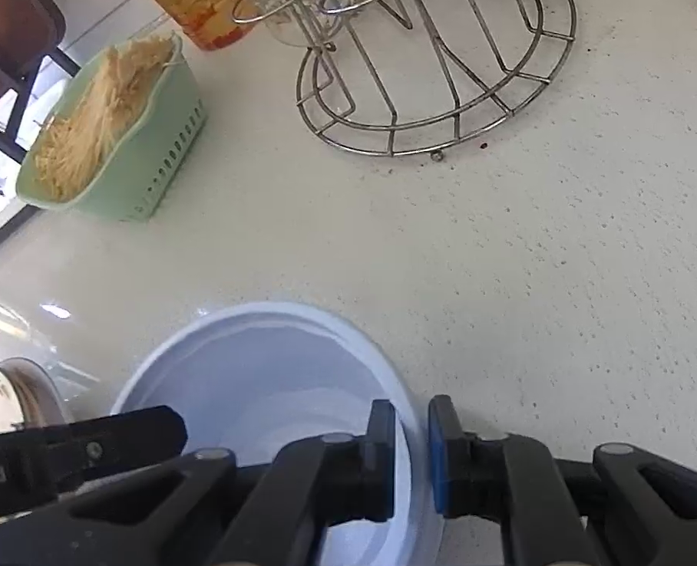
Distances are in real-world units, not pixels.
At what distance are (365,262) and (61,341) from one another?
23.7 centimetres

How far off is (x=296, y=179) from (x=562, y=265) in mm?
155

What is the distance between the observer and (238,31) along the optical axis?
1.332ft

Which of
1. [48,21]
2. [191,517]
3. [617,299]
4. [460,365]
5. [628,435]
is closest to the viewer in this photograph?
[191,517]

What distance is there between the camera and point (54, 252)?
1.358 feet

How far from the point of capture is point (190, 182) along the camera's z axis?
357mm

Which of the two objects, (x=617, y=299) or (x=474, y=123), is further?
(x=474, y=123)

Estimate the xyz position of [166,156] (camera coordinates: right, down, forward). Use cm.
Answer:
(-11.8, -8.0, 34.6)

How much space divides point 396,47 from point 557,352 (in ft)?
0.68

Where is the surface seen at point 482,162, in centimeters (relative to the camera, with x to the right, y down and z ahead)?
(6.2, -5.7, 25.8)

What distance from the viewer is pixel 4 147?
15.23 inches

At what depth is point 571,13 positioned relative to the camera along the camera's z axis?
10.39 inches

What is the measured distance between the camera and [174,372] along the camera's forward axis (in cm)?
17.9

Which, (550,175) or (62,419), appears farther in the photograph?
(62,419)

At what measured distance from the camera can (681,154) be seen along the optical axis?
0.691 feet

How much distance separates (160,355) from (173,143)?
0.21 meters

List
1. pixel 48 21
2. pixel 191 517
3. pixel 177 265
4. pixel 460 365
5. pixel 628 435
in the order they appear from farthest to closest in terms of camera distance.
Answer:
pixel 48 21
pixel 177 265
pixel 460 365
pixel 628 435
pixel 191 517

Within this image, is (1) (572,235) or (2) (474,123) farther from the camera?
(2) (474,123)

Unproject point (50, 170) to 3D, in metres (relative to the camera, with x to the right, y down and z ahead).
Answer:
(-0.221, -0.081, 0.372)

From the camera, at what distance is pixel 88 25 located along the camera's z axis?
0.48 metres

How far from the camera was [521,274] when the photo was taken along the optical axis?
0.742 ft

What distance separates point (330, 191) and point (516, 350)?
5.24 inches

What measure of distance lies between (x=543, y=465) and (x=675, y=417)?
0.410 ft
